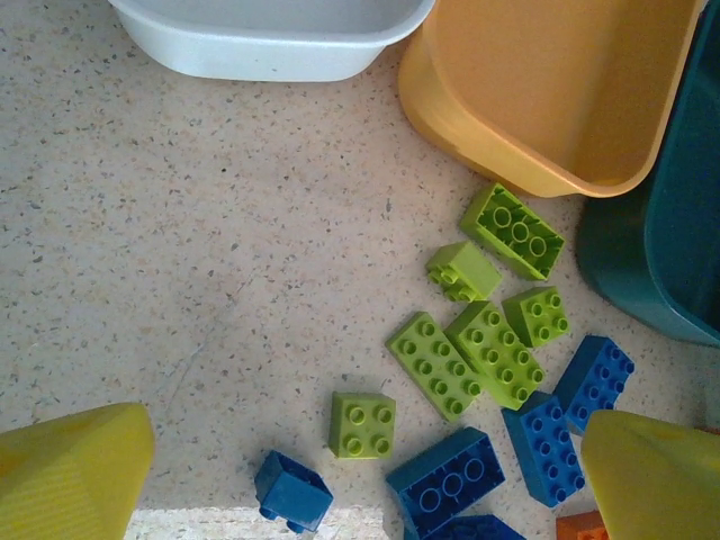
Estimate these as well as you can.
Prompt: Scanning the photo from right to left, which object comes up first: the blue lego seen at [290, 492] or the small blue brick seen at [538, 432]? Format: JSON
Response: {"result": "the small blue brick"}

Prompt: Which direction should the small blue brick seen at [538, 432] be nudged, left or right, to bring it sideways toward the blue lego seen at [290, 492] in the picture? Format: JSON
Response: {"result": "left"}

